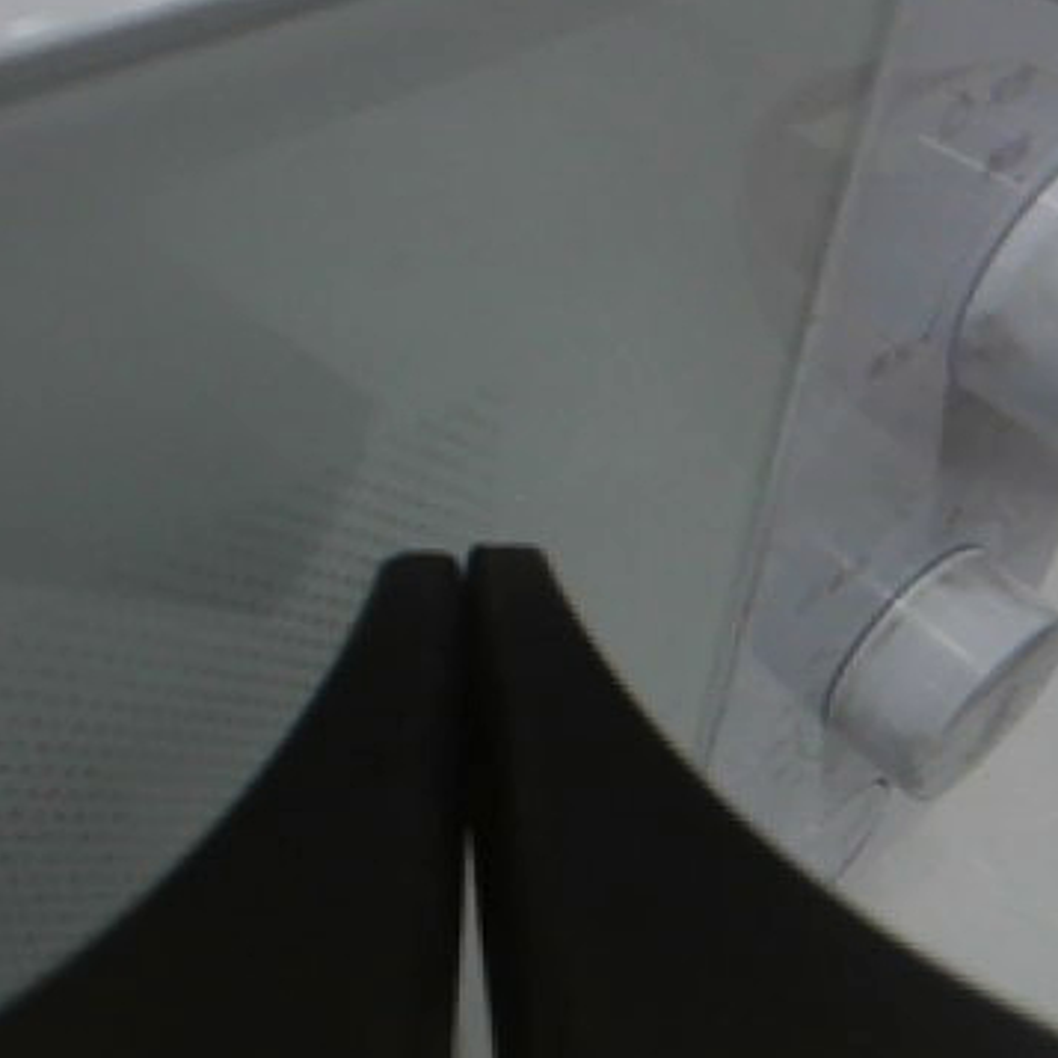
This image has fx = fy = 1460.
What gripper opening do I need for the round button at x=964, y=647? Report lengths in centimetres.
About 3.6 cm.

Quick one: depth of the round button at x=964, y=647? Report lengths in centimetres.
23.1 cm from the camera.

